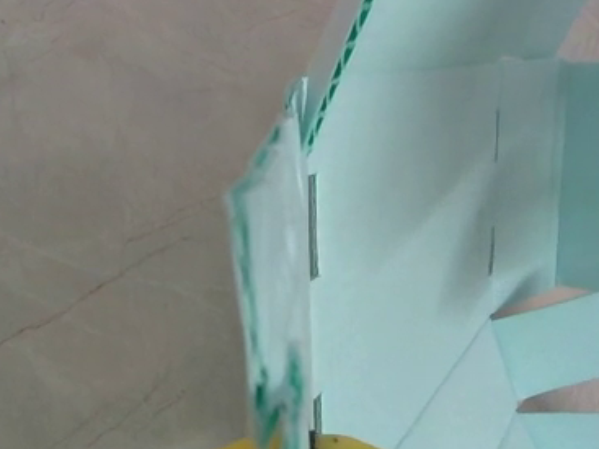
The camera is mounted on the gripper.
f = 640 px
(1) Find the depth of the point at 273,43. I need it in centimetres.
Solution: Approximately 25.1 centimetres.
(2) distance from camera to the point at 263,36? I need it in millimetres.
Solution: Close to 249 millimetres.
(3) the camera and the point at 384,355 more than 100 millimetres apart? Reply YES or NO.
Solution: YES.
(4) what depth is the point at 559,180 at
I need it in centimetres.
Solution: Maybe 23.9 centimetres.
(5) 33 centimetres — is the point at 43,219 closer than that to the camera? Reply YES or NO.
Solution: YES.
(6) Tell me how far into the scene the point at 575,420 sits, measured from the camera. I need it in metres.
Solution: Roughly 0.264 metres.
